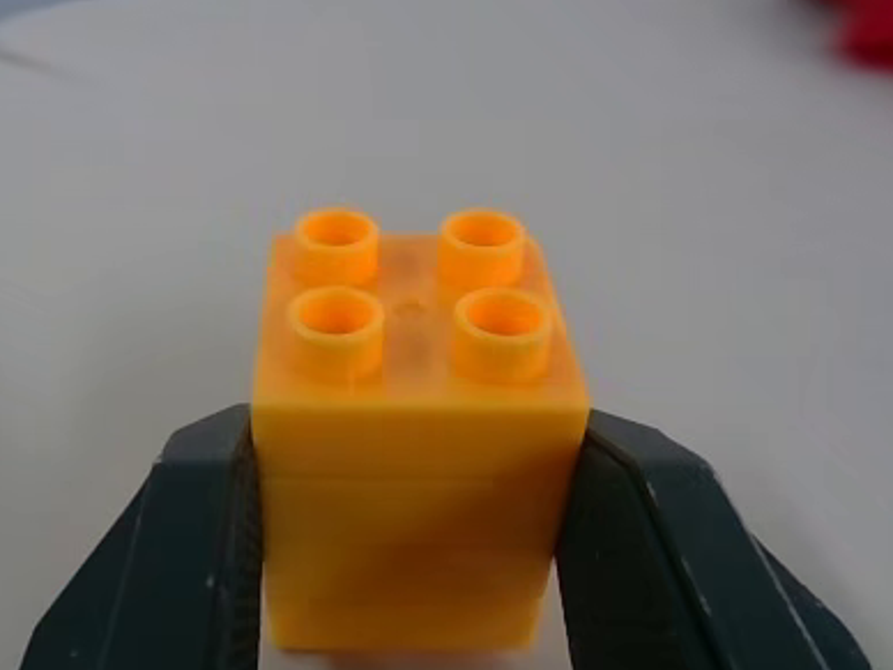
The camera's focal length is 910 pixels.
- width (the orange cube near (420, 387)): 3.1 centimeters.
- the orange cube near (420, 387) length: 4.7 centimeters.
- the orange cube near (420, 387) distance to camera: 8.5 centimeters.
